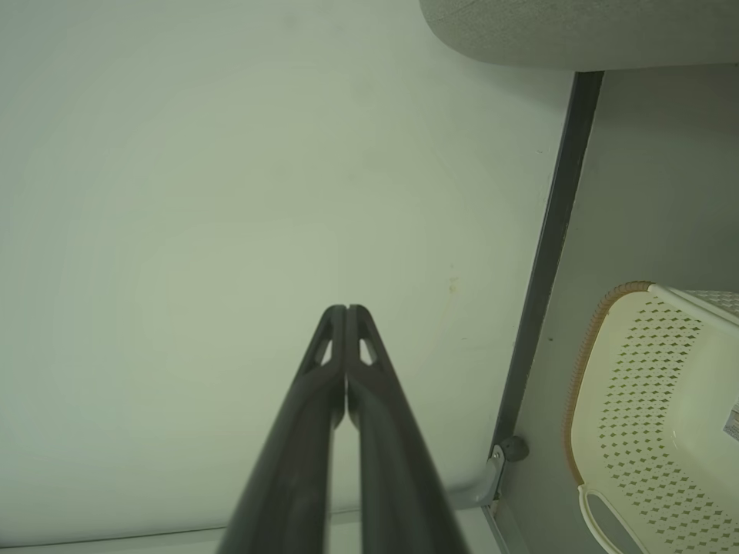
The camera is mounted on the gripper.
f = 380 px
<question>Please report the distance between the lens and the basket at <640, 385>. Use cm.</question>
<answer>49.0</answer>
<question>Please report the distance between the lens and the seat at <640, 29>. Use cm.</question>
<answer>26.2</answer>
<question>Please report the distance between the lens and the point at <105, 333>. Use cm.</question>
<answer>63.1</answer>
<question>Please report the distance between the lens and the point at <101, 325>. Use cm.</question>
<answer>62.4</answer>
